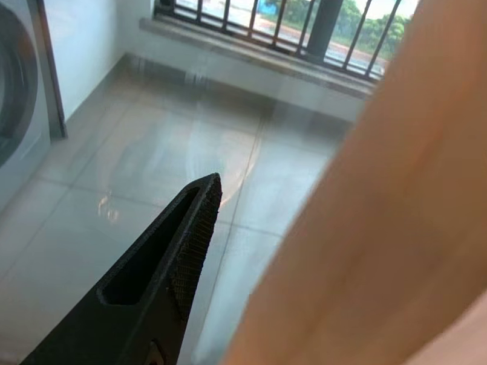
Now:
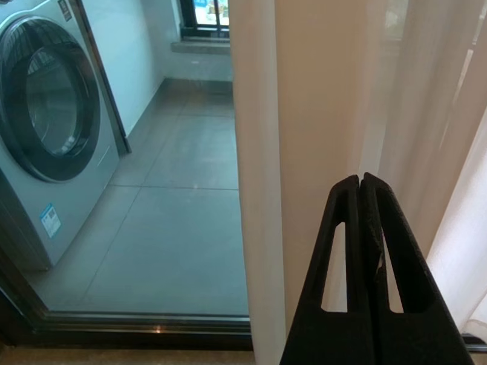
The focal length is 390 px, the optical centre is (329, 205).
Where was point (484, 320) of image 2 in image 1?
out of view
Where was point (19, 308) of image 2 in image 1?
out of view
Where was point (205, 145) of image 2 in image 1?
[156, 147]
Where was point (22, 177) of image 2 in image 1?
out of view
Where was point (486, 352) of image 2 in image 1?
out of view
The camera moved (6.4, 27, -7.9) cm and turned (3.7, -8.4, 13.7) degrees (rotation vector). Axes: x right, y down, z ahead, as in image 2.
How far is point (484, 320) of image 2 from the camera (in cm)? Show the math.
Same point in image 1: out of view, so can't triangulate
Estimated depth ~ 100.9 cm
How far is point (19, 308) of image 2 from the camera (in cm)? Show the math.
Same point in image 1: out of view, so can't triangulate
Estimated depth ~ 95.4 cm
